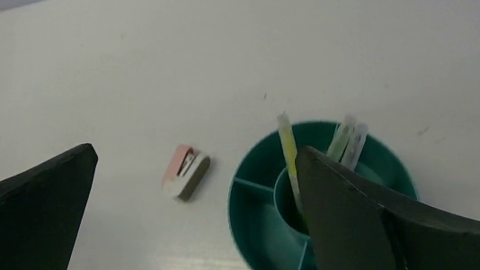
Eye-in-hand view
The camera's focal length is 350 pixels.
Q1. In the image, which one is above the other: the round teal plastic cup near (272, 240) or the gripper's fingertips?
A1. In the image, the gripper's fingertips are above the round teal plastic cup near (272, 240).

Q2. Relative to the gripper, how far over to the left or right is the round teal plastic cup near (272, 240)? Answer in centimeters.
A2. Roughly 7.1 centimeters to the right for the round teal plastic cup near (272, 240).

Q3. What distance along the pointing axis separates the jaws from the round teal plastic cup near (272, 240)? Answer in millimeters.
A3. The round teal plastic cup near (272, 240): 46 millimeters.

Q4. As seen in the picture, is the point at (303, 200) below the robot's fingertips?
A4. Yes.

